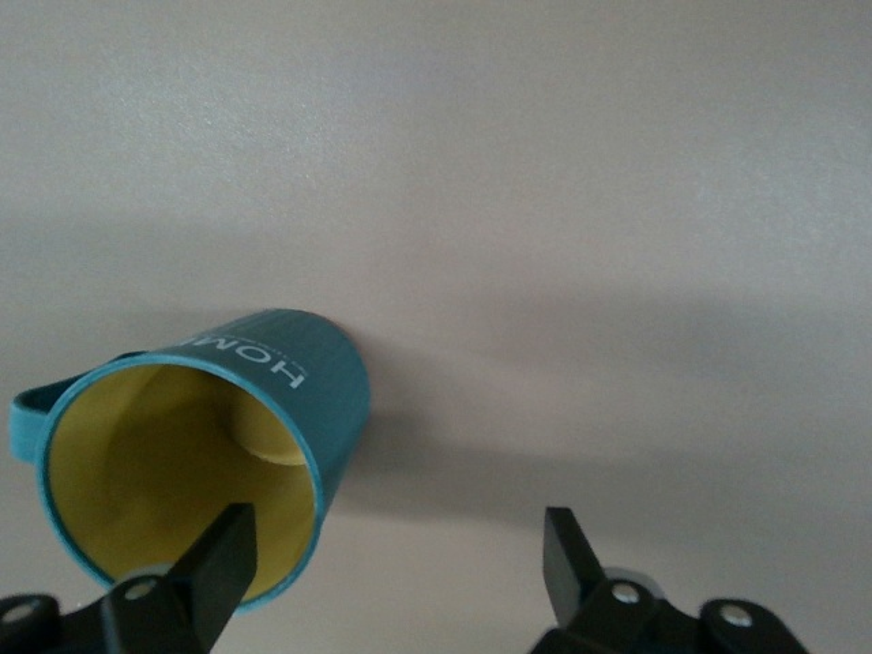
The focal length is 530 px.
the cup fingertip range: 11.2 cm.
